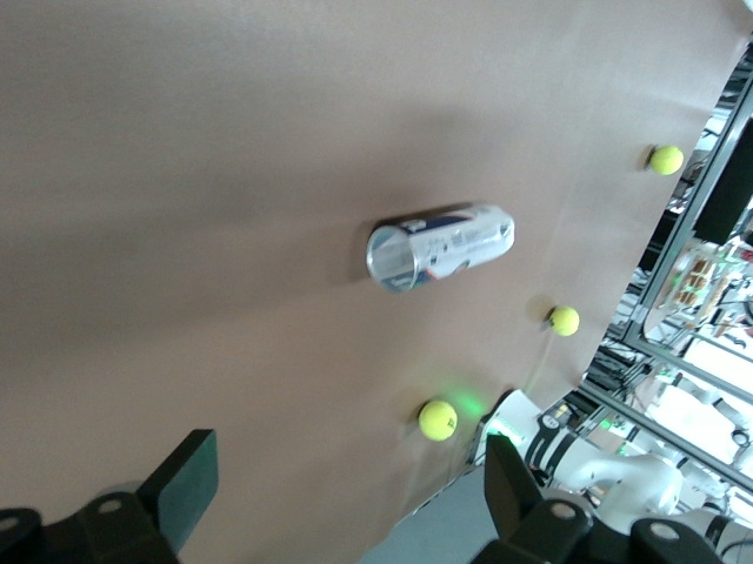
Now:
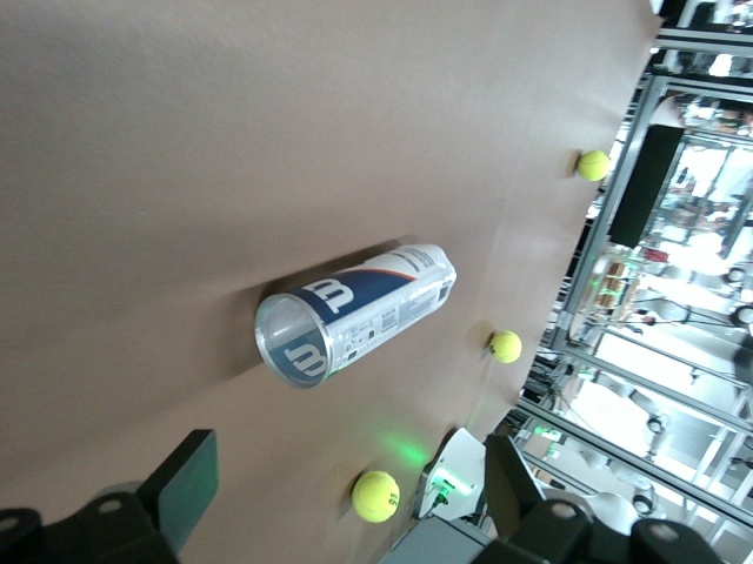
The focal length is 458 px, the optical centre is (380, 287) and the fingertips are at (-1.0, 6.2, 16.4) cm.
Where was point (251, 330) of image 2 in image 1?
[361, 250]
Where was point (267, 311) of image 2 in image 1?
[375, 237]
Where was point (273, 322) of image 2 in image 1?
[378, 244]
